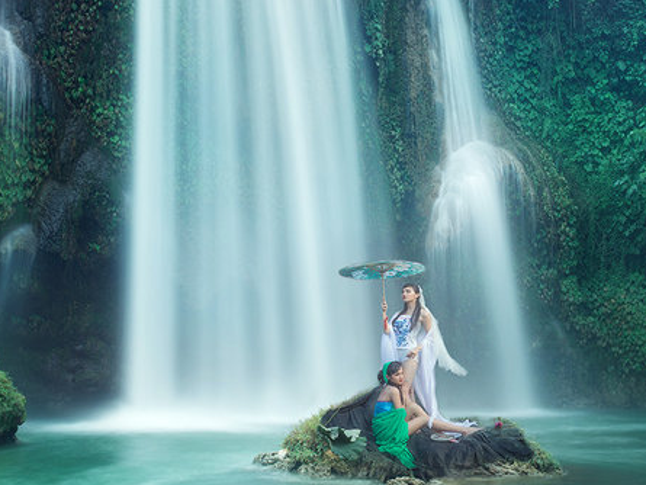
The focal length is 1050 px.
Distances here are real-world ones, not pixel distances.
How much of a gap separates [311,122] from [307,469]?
9.18 metres

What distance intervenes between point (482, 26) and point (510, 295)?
592 centimetres

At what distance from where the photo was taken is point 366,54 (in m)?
19.4

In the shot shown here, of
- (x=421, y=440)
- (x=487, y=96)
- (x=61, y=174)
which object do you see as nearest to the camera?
(x=421, y=440)

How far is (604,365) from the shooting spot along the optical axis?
19.8 meters

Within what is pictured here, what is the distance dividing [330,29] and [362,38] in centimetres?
74

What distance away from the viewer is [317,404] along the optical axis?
17.3 meters

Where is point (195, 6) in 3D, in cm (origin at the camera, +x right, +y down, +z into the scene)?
(-217, -402, 1778)

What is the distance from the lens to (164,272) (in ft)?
56.4

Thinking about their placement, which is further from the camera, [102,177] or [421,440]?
[102,177]

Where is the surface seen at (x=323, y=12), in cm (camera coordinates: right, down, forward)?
(0, -417, 1890)

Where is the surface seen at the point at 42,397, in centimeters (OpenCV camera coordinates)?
(-482, 265, 1839)

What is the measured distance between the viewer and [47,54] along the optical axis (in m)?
16.8

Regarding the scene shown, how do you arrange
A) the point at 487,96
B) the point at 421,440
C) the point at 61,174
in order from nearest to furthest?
the point at 421,440, the point at 61,174, the point at 487,96

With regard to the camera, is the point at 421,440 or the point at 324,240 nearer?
the point at 421,440

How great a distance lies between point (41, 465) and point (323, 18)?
33.3 feet

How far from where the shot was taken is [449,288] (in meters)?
19.1

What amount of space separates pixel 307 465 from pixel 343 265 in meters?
8.37

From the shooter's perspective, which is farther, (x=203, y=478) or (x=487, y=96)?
(x=487, y=96)

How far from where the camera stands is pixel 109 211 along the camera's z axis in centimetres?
1695

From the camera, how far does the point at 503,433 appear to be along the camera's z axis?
1030cm

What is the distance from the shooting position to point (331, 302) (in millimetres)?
18263

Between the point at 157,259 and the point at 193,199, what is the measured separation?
115 centimetres
